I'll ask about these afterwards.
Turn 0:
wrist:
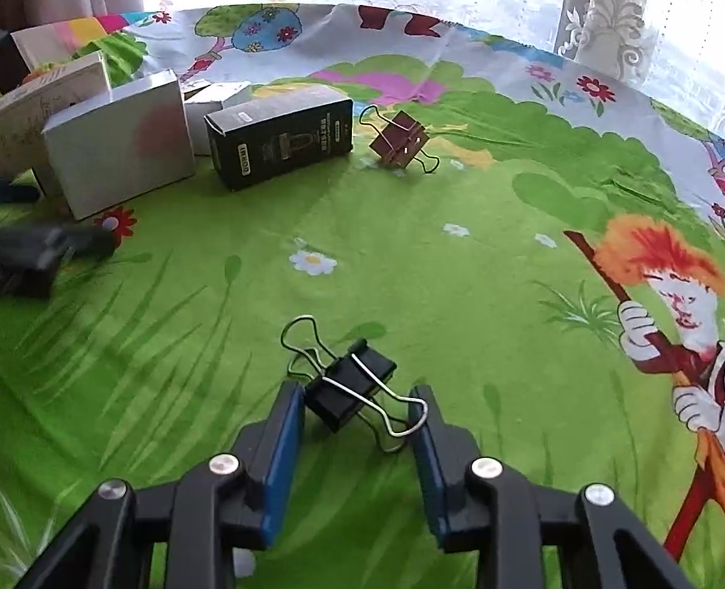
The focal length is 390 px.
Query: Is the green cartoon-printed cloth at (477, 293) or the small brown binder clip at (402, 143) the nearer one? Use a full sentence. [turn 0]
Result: Between the green cartoon-printed cloth at (477, 293) and the small brown binder clip at (402, 143), the one more in the foreground is the green cartoon-printed cloth.
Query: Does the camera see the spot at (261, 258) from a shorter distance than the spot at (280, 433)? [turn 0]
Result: nope
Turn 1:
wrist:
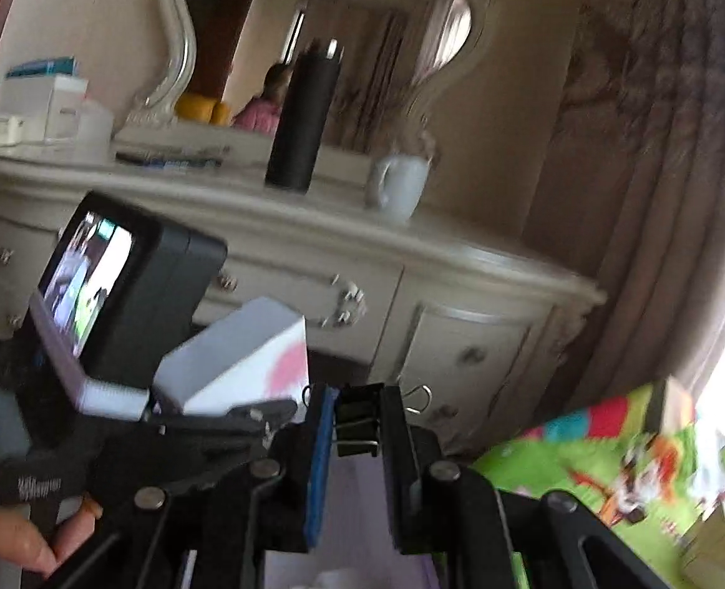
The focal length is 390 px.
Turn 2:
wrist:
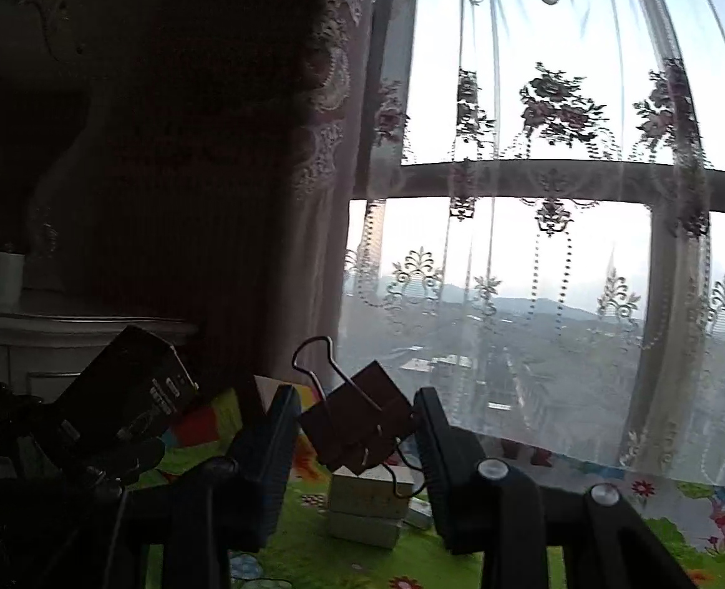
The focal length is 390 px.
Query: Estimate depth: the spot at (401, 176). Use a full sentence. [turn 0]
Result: The spot at (401, 176) appears at a camera distance of 223 mm.
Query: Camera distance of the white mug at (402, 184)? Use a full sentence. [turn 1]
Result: The camera sees the white mug at (402, 184) at a depth of 526 mm.
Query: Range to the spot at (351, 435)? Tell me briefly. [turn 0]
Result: The spot at (351, 435) is at a depth of 122 mm.
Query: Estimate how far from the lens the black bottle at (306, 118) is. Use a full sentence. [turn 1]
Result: Looking through the camera, the black bottle at (306, 118) is about 469 mm away.
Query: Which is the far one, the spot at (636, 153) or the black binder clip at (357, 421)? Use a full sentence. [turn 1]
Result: Checking the spot at (636, 153) against the black binder clip at (357, 421), the farther from the camera turns out to be the spot at (636, 153).
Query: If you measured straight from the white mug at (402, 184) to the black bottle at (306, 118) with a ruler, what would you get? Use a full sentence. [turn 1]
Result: In the real scene, the white mug at (402, 184) and the black bottle at (306, 118) are separated by 163 mm, point to point.
